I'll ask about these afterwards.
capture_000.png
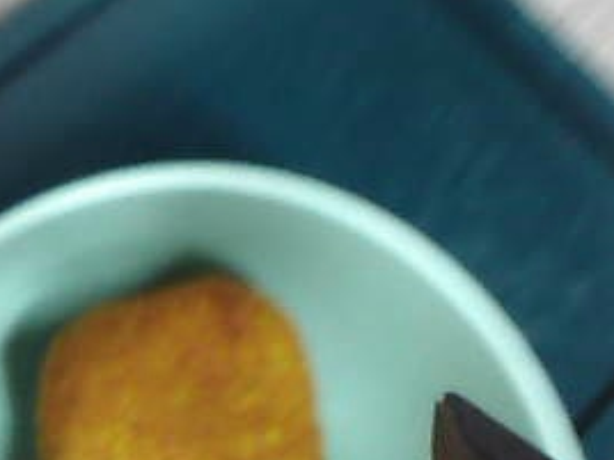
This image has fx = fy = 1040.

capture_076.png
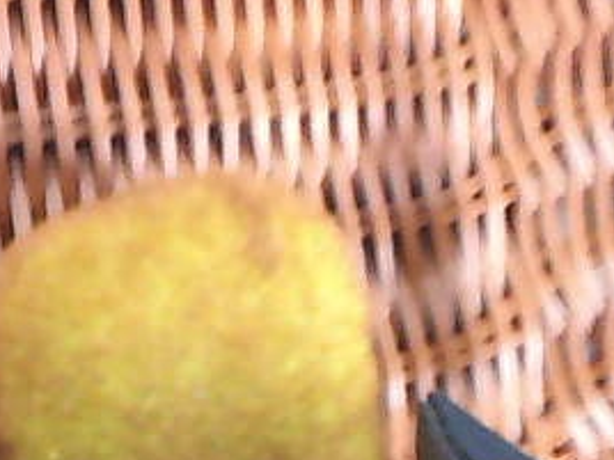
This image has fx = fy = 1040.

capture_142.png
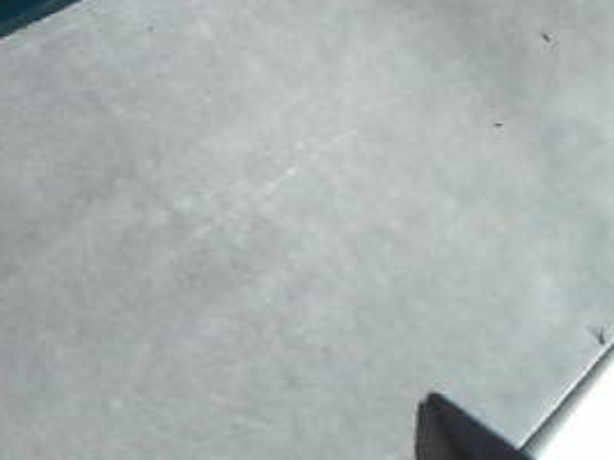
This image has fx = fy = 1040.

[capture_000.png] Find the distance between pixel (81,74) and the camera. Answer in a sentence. It's about 9.1 inches away.
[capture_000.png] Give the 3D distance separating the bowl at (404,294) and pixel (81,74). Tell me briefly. Estimated: 3.7 inches.
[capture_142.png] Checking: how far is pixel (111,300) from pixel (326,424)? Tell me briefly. ~3.7 inches
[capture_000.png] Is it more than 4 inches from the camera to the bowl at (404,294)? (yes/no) Yes.
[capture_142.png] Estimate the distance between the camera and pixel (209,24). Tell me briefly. Estimated at 17.2 inches.
